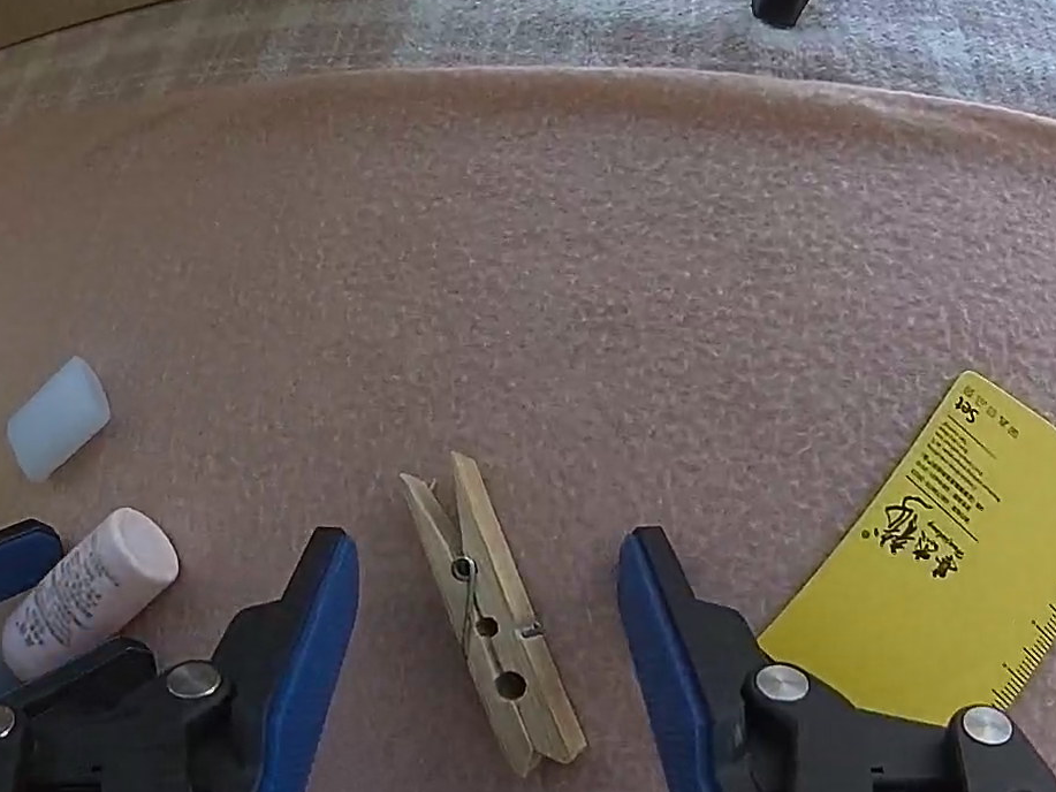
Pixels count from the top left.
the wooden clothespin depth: 0.111 m
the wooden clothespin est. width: 0.014 m
